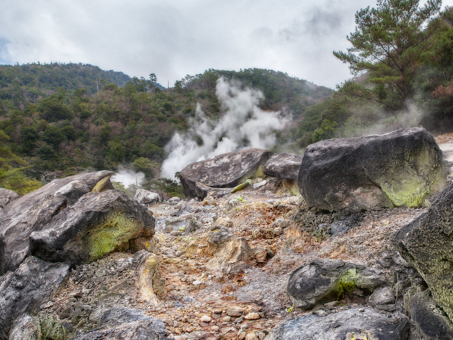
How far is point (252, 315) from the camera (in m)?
2.629
